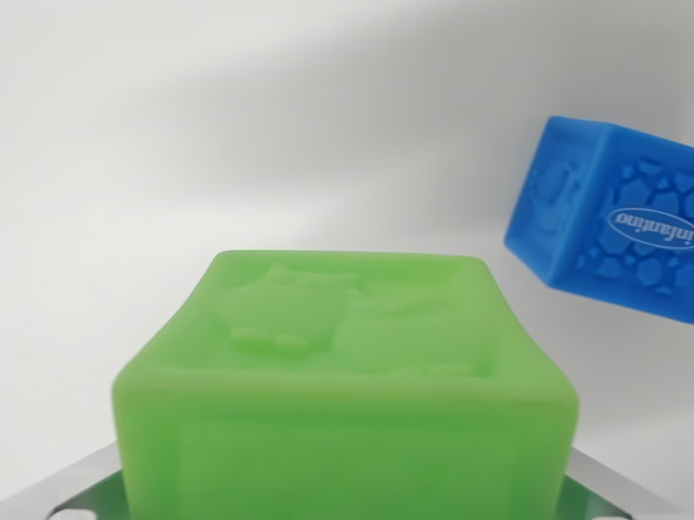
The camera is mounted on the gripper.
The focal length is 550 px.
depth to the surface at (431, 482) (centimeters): 7.4
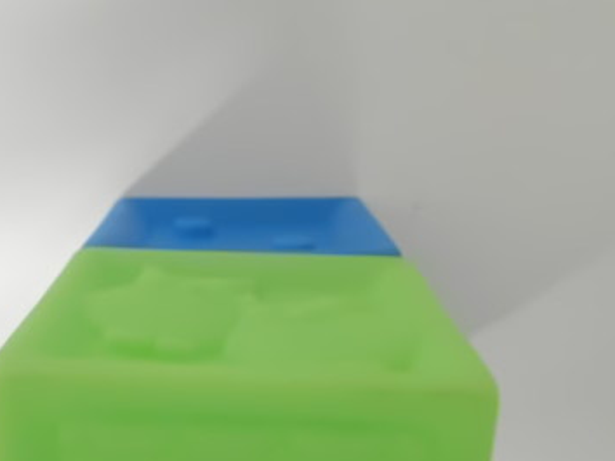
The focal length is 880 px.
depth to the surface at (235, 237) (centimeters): 16.4
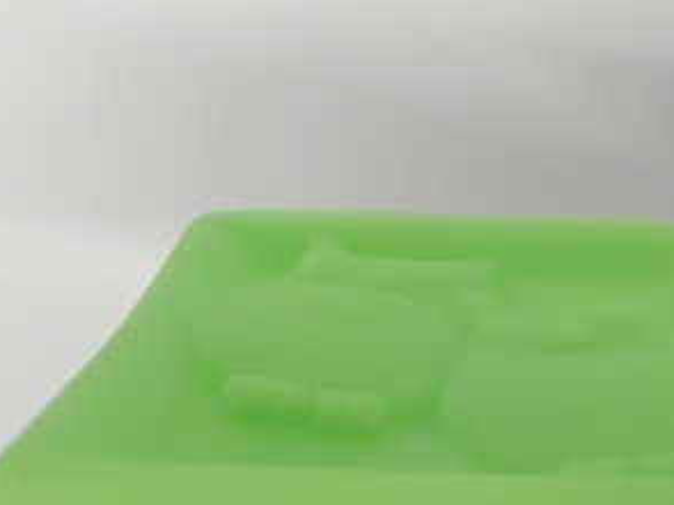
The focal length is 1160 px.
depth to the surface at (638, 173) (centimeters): 19.6
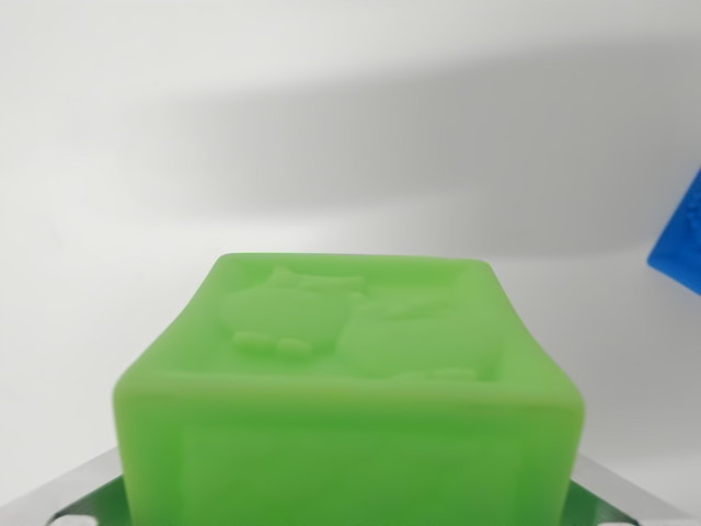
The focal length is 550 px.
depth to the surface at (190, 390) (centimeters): 7.0
